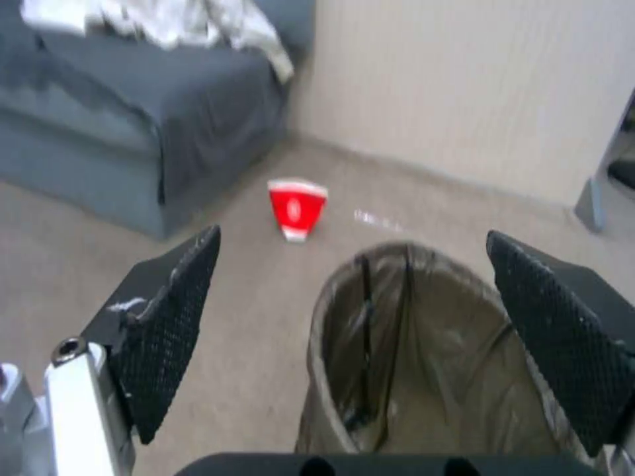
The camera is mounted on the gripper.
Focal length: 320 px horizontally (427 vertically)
Q1. Work out how far the trash can seen at 423,357 is from the camera's viewpoint. (in mm) No need to be exact. Number only.
A1. 429

Q2. Give me the range from the camera to point 348,52. (in mm) No need to be exact. Number only.
A2. 1214

Q3. Point 348,52 is how far from the trash can seen at 423,357? (in mm) No need to be exact. Number only.
A3. 1016

Q4. What is the distance between the camera and point 192,145? (in mm) No need to be exact. Number only.
A4. 726

